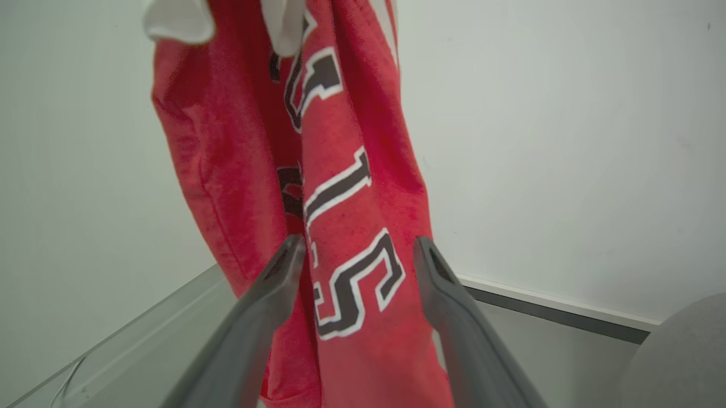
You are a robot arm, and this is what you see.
Comparing the point at <582, 92> with the point at <492, 213>, the nearer to the camera is the point at <582, 92>.
Ranking the point at <634, 206> and the point at <171, 185> by depth, the farther comes out as the point at <171, 185>.
Comparing how far the point at <610, 102> and the point at <648, 288> are from the camera, the farther is the point at <648, 288>.
From where the picture was taken, the point at <551, 109> is about 0.475 meters away.
